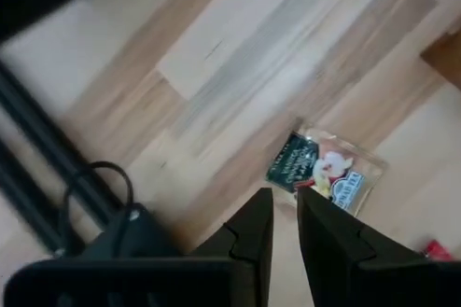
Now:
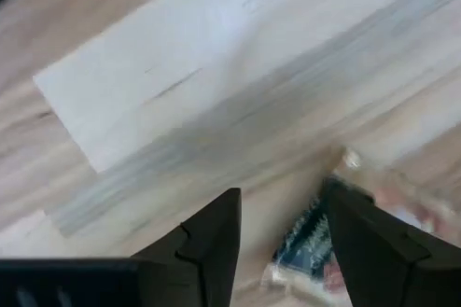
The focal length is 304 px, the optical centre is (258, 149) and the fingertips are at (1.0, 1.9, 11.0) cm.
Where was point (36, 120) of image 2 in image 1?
[158, 84]
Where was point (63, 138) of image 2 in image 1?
[169, 89]
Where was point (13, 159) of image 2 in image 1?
[151, 105]
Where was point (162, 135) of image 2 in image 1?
[214, 73]
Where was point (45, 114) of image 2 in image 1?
[161, 80]
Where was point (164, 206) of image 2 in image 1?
[221, 107]
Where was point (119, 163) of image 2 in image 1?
[196, 92]
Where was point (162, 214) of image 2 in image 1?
[221, 112]
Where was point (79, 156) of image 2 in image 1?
[177, 95]
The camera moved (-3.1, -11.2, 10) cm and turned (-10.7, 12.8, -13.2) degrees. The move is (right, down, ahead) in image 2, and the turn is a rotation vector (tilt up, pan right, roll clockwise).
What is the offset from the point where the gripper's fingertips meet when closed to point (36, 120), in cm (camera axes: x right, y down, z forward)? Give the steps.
Match in image 1: (158, 84)
Lens distortion: small
With the camera's turn undone = (158, 84) rotated by (10.7, -12.8, 13.2) degrees = (94, -23)
Disparity in y = -23 - 120 = -143 px
Pixels from centre = -23 - 149 = -172 px
Depth = (focal length * move down - pixels from centre * move ahead) / disparity = (304 * (-11.2) - (-172) * 10) / (-143) = (-3404.8 - (-1720)) / (-143) = -1684.8 / (-143) = 11.8 cm
Right of the camera ≈ -8.8 cm
Down from the camera ≈ -1.1 cm
Offset = (right, down, depth) - fingertips = (-8.8, -1.1, 11.8) - (1.0, 1.9, 11.0) = (-9.8, -3.0, 0.8) cm
Between the fingers? no
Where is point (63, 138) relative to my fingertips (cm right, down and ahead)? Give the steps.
Match in image 1: (169, 89)
Lens distortion: small
With the camera's turn undone = (169, 89) rotated by (10.7, -12.8, 13.2) degrees = (107, -13)
Disparity in y = -13 - 138 = -151 px
Pixels from centre = -13 - 149 = -162 px
Depth = (focal length * move down - pixels from centre * move ahead) / disparity = (304 * (-11.2) - (-162) * 10) / (-151) = (-3404.8 - (-1620)) / (-151) = -1784.8 / (-151) = 11.8 cm
Right of the camera = (x - centre x) * depth / focal length = (63 - 258) * 11.8 / 304 = -7.6 cm
Down from the camera = (y - centre y) * depth / focal length = (138 - 149) * 11.8 / 304 = -0.4 cm
Offset = (right, down, depth) - fingertips = (-7.6, -0.4, 11.8) - (1.0, 1.9, 11.0) = (-8.6, -2.3, 0.8) cm
Between the fingers? no
